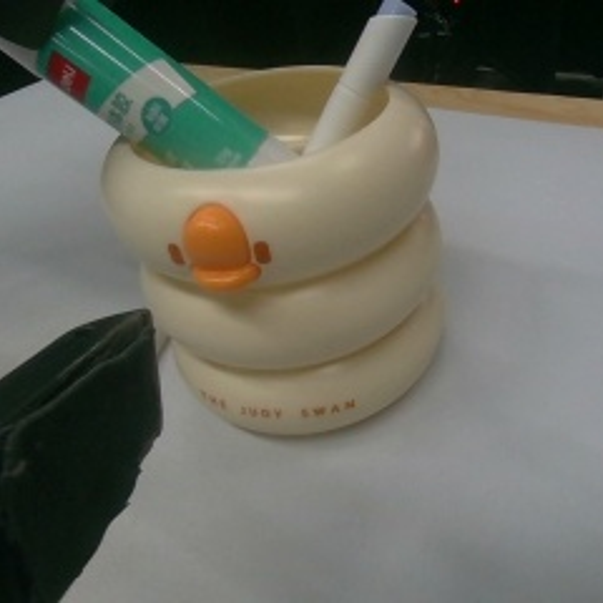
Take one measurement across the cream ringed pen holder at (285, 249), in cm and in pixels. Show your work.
Actual size ≈ 9.4 cm
Edges: (146, 301), (439, 241)
Apparent size = sqrt((439 - 146)^2 + (301 - 241)^2) = 299 px
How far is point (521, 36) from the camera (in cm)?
167.1
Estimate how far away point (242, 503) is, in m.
0.18
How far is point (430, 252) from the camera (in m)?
0.17
